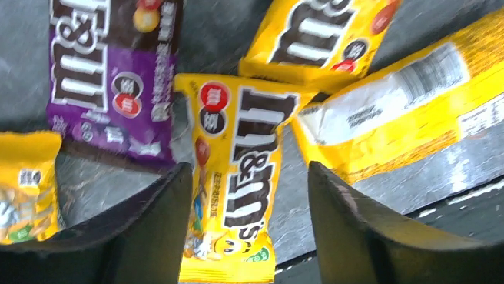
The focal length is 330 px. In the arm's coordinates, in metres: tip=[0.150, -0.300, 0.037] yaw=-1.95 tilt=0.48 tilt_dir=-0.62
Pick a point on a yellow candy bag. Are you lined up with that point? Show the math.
Yellow candy bag: pixel (241, 108)
Spot straight below the gripper: (247, 167)
Offset right in the image ≈ -0.003 m
Offset up in the image ≈ 0.029 m
Image right, in the arm's axes = (cos(yaw), sin(yaw)) = (cos(-1.95), sin(-1.95)) = (-0.370, -0.929)
Image up, in the arm's axes = (-sin(yaw), cos(yaw)) = (0.929, -0.370)
Move = offset right × image right + offset up × image up = -0.003 × (-0.370, -0.929) + 0.029 × (0.929, -0.370) = (0.028, -0.008) m
Goal = tip + move = (0.150, -0.300) + (0.028, -0.008) = (0.178, -0.308) m
Distance to move = √(0.028² + (-0.008)²) = 0.029 m
Lined up (within 0.02 m)? 0.029 ≥ 0.02, so no
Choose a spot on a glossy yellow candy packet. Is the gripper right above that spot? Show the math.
Glossy yellow candy packet: pixel (472, 81)
Spot straight below the gripper: (247, 167)
Offset right in the image ≈ 0.109 m
Offset up in the image ≈ 0.035 m
Image right, in the arm's axes = (cos(yaw), sin(yaw)) = (cos(-1.95), sin(-1.95)) = (-0.370, -0.929)
Image up, in the arm's axes = (-sin(yaw), cos(yaw)) = (0.929, -0.370)
Move = offset right × image right + offset up × image up = 0.109 × (-0.370, -0.929) + 0.035 × (0.929, -0.370) = (-0.008, -0.114) m
Goal = tip + move = (0.150, -0.300) + (-0.008, -0.114) = (0.142, -0.414) m
Distance to move = √((-0.008)² + (-0.114)²) = 0.114 m
Lined up (within 0.02 m)? 0.114 ≥ 0.02, so no
